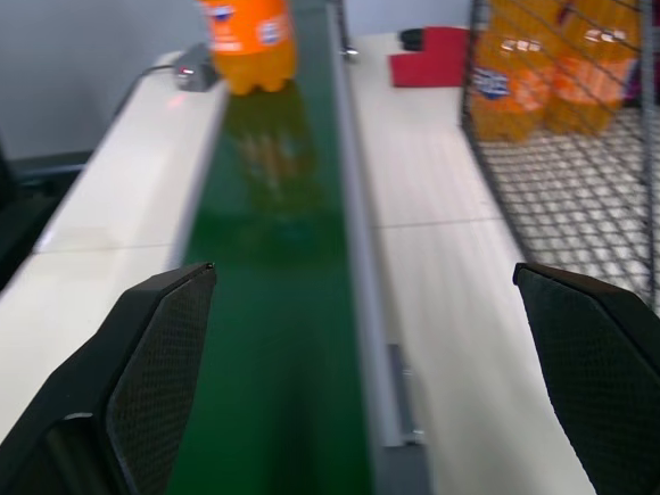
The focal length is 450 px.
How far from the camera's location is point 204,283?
95 mm

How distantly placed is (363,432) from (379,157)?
28.0 centimetres

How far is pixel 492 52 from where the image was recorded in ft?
1.11

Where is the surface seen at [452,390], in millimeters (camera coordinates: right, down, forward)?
(61, 71, 225)

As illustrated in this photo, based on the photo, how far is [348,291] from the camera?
0.18 meters

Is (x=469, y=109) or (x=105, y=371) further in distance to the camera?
(x=469, y=109)

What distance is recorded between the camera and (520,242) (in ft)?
0.98

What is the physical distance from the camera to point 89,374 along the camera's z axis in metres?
0.06

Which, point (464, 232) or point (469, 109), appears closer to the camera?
point (464, 232)

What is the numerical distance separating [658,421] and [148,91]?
2.019 feet

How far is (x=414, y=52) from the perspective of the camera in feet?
1.71

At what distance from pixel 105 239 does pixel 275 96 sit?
0.18 meters

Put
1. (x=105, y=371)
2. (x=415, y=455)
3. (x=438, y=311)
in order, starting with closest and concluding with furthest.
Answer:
(x=105, y=371) < (x=415, y=455) < (x=438, y=311)

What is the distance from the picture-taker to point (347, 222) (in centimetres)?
22.1

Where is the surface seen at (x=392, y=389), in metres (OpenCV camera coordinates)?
(0.020, 0.047, 0.149)

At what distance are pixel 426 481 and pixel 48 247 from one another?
0.35 m

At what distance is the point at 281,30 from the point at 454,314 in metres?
0.25

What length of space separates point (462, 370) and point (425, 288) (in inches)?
2.32

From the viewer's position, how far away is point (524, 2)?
316mm

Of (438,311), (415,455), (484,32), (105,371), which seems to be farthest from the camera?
(484,32)

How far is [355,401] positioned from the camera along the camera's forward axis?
0.499ft

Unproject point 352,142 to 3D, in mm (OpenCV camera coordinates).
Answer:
(14, -66, 281)

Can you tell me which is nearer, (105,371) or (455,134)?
(105,371)
